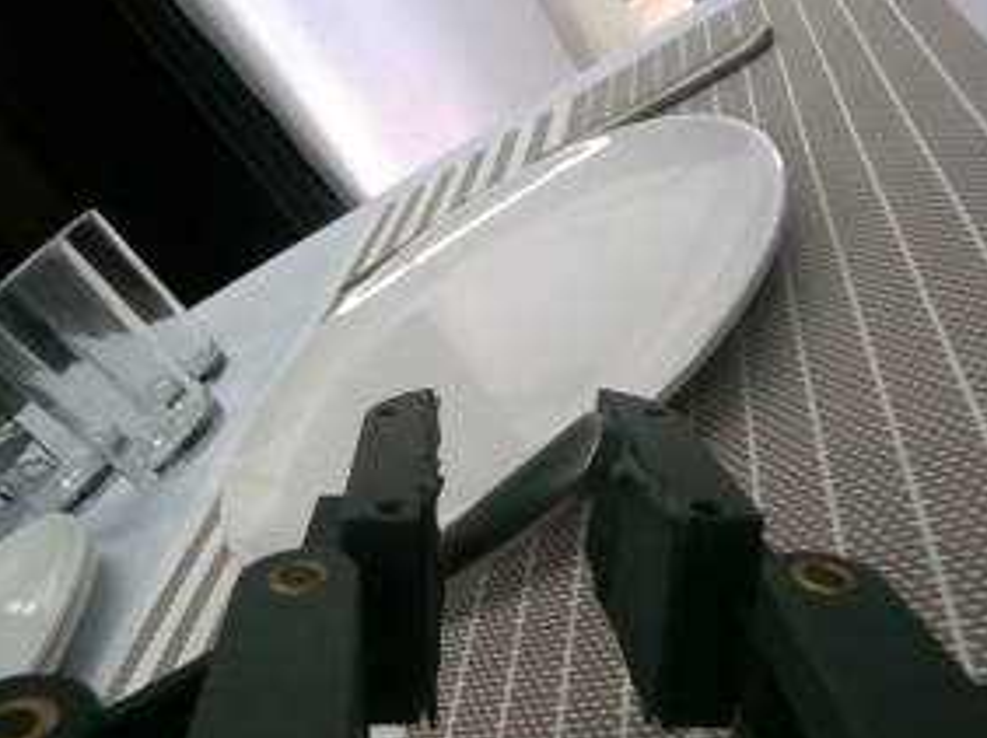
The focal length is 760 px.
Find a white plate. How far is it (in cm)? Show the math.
Position in the image: (572, 292)
Endpoints: (226, 497), (783, 174)
Apparent span = sqrt((783 - 226)^2 + (497 - 174)^2) = 644 px
Physical span: about 19.1 cm
Distance = focal length * physical span / apparent span = 760 * 19.1 / 644 = 22.5 cm
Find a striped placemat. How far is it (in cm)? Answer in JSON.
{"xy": [939, 403], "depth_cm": 13.7}
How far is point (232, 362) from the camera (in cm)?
44.2
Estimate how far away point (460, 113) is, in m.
1.85
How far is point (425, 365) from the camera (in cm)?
26.9
